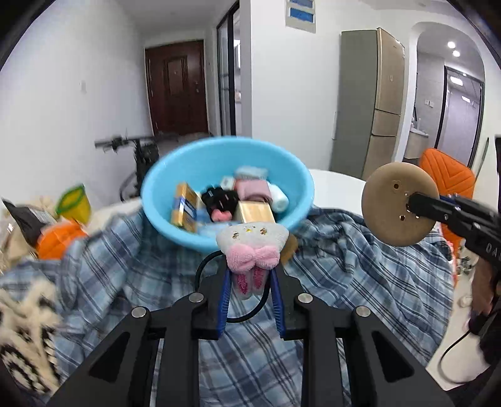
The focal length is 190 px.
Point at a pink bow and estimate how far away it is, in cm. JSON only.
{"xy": [242, 257], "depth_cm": 10.3}
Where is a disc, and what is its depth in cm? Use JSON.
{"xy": [390, 185], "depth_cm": 13.7}
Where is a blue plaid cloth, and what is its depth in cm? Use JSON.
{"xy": [127, 266], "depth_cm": 22.2}
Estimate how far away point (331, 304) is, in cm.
24.3
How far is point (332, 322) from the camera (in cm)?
6.2
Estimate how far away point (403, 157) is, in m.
1.833
